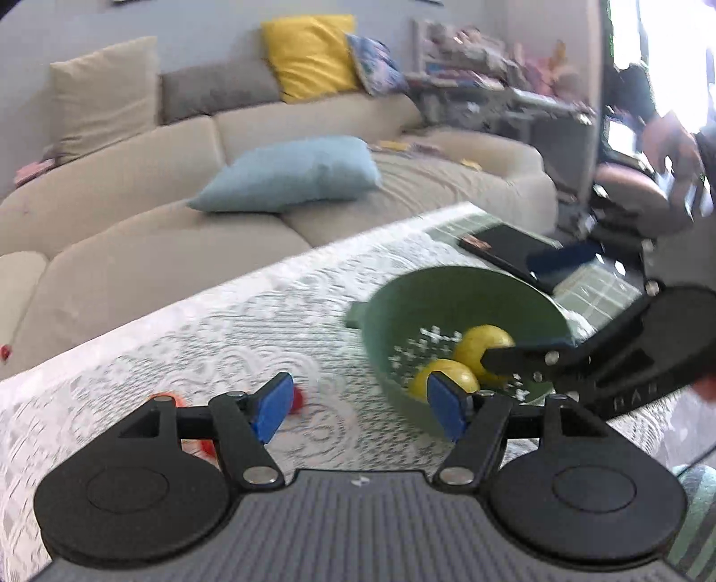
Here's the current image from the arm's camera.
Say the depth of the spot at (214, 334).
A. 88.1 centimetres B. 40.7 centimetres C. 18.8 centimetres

B

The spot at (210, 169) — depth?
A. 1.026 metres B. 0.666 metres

A

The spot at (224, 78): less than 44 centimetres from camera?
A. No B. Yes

A

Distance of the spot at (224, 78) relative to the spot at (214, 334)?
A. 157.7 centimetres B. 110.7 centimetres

B

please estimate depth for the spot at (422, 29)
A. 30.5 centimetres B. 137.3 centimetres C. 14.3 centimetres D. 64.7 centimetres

B

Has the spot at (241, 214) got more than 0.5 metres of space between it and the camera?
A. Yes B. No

A

